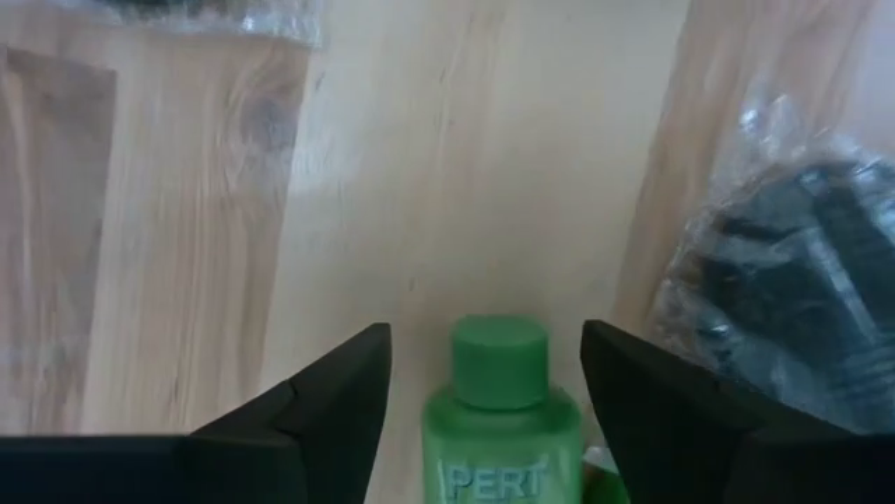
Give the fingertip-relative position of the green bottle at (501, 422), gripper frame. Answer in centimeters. Move the gripper 0.1 centimeters right, 1.1 centimeters down and 1.8 centimeters back.
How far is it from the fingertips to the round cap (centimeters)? Around 1.0 centimeters to the round cap.
